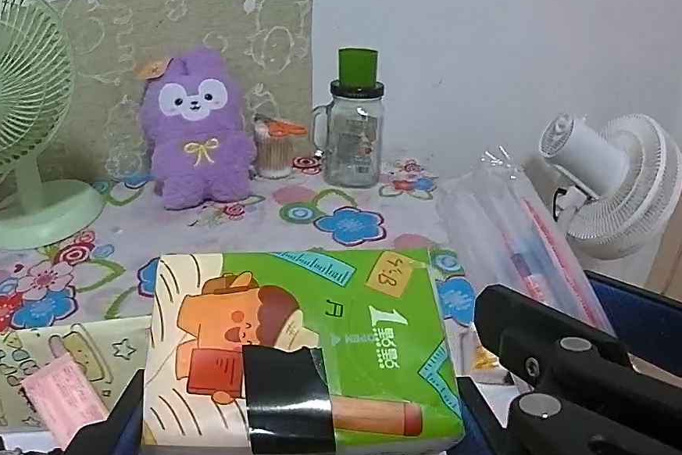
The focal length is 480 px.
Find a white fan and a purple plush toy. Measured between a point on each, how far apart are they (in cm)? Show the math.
White fan: pixel (623, 167), depth ≈ 70.0 cm
Purple plush toy: pixel (193, 107), depth ≈ 58.6 cm
Offset across the image ≈ 70.6 cm
Depth offset = 70.0 - 58.6 = 11.4 cm
Straight-line distance = √(offset across the image² + depth offset²) = √(70.6² + 11.4²) = 71.5 cm
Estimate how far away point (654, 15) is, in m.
0.765
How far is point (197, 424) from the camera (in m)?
0.094
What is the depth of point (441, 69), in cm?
74.5
